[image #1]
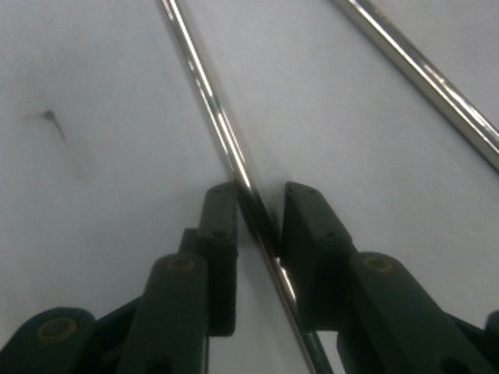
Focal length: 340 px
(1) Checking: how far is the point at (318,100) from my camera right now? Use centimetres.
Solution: 10.6 centimeters
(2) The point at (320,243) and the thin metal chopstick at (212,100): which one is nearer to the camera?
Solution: the point at (320,243)
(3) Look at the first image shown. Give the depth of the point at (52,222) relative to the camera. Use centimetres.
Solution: 10.4 centimeters
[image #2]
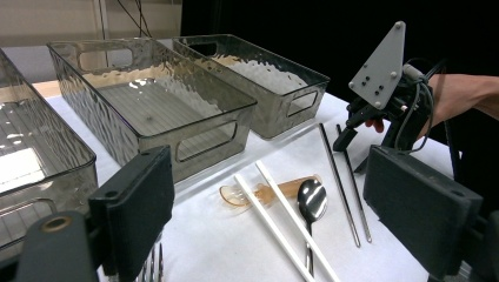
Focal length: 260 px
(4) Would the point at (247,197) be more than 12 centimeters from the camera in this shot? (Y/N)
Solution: Y
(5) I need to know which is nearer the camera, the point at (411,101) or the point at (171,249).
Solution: the point at (171,249)
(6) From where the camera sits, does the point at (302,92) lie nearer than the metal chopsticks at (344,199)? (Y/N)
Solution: N
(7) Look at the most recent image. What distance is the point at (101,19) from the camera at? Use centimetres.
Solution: 146.8 centimeters
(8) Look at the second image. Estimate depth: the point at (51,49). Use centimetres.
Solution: 33.5 centimeters
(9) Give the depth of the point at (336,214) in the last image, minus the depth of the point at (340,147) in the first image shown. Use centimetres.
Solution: 18.2 centimeters
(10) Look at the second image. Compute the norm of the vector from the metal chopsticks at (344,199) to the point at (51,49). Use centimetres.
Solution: 42.7 centimeters
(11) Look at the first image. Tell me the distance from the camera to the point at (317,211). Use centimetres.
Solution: 8.1 centimeters
